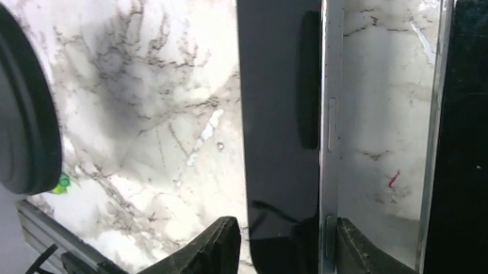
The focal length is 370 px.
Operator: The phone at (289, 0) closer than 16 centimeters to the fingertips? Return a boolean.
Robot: true
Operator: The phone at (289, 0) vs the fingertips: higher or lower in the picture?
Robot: higher
